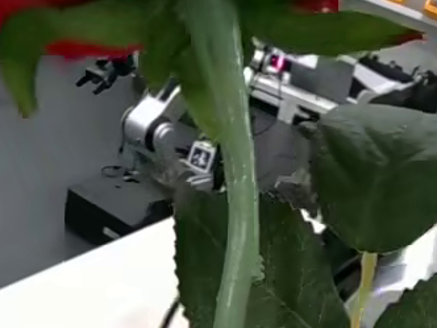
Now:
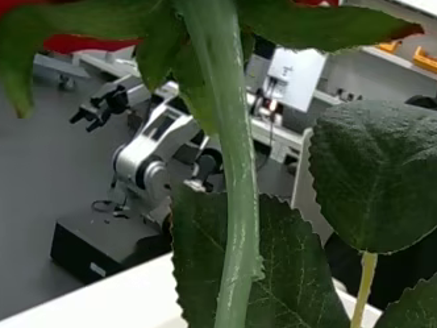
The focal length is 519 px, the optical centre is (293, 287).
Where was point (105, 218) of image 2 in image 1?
[116, 183]
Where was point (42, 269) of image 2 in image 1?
[57, 234]
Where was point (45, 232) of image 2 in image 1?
[57, 199]
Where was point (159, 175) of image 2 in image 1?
[169, 137]
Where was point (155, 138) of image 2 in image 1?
[163, 99]
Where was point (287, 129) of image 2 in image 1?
[296, 87]
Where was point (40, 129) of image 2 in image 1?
[45, 95]
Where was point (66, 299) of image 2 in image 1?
[87, 256]
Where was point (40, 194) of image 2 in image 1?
[49, 161]
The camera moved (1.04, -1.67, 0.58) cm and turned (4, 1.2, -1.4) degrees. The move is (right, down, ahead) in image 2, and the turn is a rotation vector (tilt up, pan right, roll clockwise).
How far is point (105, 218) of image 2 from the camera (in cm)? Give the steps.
In image 1: (116, 183)
Lens distortion: small
Corrected for the turn = (116, 183) rotated by (-4, -1.2, 1.4) degrees = (108, 215)
Disparity in x = 108 − 105 = 3 px, too small to triangulate
Depth ≈ 238.2 cm
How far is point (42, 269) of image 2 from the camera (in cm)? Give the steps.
In image 1: (57, 234)
Lens distortion: small
Corrected for the turn = (57, 234) rotated by (-4, -1.2, 1.4) degrees = (46, 264)
Disparity in y = 264 − 269 = -5 px, too small to triangulate
Depth ≈ 218.6 cm
